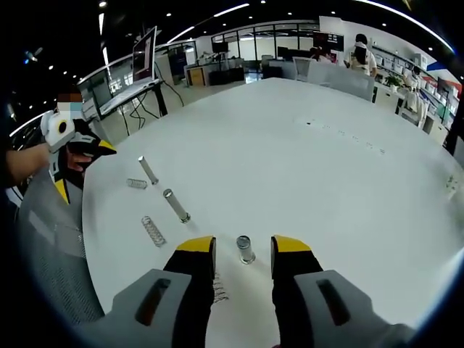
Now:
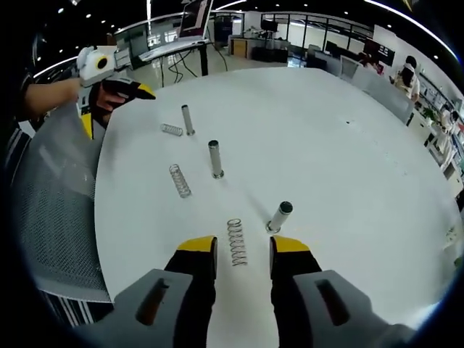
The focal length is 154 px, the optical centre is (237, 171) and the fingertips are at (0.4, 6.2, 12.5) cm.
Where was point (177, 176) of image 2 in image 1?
[151, 227]
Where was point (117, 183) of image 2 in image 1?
[101, 243]
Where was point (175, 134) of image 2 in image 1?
[140, 187]
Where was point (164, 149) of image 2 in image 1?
[134, 204]
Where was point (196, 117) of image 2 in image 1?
[158, 164]
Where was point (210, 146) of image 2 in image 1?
[165, 195]
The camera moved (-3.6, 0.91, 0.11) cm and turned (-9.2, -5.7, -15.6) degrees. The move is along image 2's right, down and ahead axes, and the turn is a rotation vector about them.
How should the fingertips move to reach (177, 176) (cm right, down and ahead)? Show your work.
Same point in image 1: (151, 227)
Lens distortion: too large to triangulate
Estimated depth ≈ 20.9 cm
Right of the camera ≈ -8.5 cm
Down from the camera ≈ 0.7 cm
Offset = (right, down, depth) - fingertips = (-8.5, 0.7, 20.9) - (0.4, 6.2, 12.5) = (-8.9, -5.5, 8.4) cm
Between the fingers? no
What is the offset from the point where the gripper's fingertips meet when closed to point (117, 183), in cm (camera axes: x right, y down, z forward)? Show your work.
Same point in image 1: (101, 243)
Lens distortion: too large to triangulate
Estimated depth ≈ 20.0 cm
Right of the camera ≈ -20.3 cm
Down from the camera ≈ 1.9 cm
Offset = (right, down, depth) - fingertips = (-20.3, 1.9, 20.0) - (0.4, 6.2, 12.5) = (-20.7, -4.3, 7.5) cm
Between the fingers? no
